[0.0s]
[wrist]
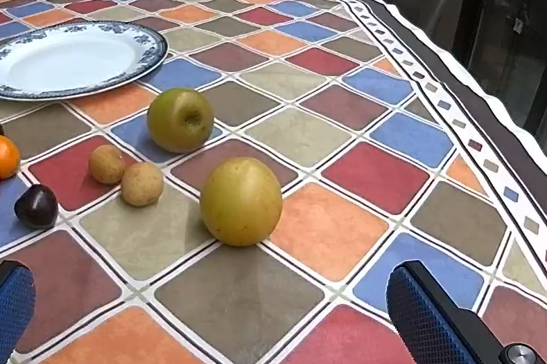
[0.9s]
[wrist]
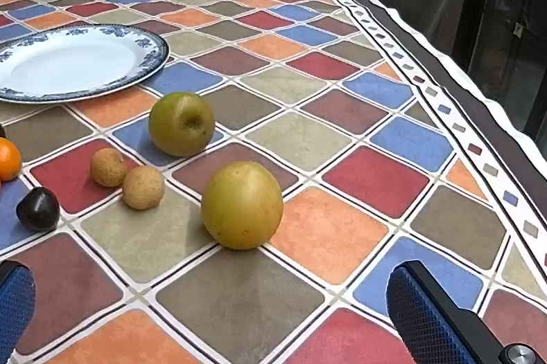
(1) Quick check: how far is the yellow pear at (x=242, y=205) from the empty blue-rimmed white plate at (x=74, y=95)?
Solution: I'd say 218 mm.
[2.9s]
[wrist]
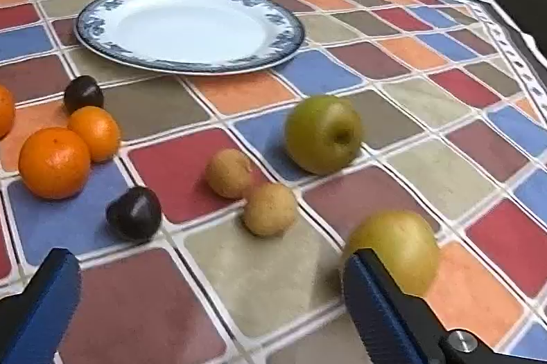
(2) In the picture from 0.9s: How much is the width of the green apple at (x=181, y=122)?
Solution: It measures about 48 mm.
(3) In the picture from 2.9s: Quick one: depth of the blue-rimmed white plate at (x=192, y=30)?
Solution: 404 mm from the camera.
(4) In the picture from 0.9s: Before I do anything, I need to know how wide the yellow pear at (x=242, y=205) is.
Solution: 46 mm, roughly.
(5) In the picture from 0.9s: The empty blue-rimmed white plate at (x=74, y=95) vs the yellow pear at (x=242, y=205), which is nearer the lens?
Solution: It's the yellow pear.
